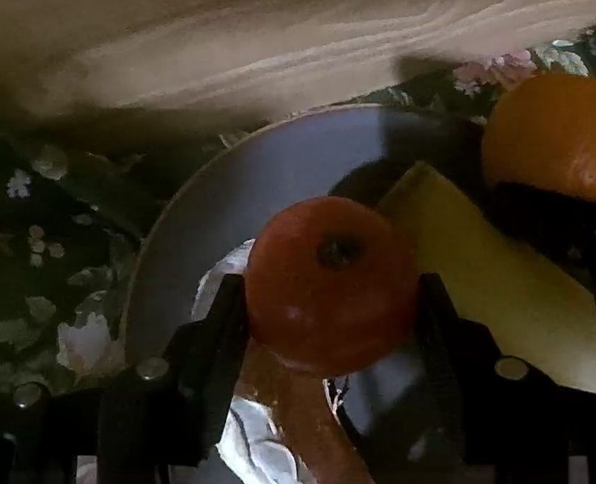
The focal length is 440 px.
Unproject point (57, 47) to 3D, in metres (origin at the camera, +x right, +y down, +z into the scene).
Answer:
(-0.095, -0.070, 0.138)

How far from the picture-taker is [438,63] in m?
0.22

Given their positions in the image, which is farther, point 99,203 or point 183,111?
point 183,111

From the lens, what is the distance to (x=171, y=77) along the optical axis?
0.17 metres

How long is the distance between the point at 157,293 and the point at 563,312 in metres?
0.14

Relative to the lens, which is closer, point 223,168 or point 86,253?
point 86,253

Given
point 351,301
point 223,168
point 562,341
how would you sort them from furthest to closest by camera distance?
point 223,168
point 562,341
point 351,301

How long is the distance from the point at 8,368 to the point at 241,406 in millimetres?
89

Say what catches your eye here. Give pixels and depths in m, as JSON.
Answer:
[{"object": "dark round plate", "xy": [192, 206], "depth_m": 0.163}, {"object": "small reddish-orange tangerine", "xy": [332, 285], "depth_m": 0.098}, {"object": "yellow banana", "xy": [484, 277], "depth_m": 0.129}]

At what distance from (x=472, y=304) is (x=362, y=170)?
76 mm

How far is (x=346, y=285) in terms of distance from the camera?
0.320ft

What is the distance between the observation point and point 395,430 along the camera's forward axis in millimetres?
138

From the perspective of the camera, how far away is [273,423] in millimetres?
117

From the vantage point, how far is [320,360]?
0.325 feet

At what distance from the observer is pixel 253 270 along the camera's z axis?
105 millimetres

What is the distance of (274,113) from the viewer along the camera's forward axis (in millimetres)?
212

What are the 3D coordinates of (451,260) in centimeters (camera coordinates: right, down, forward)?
(4.8, 0.7, 13.3)

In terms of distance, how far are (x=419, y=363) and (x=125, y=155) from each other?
0.15 m
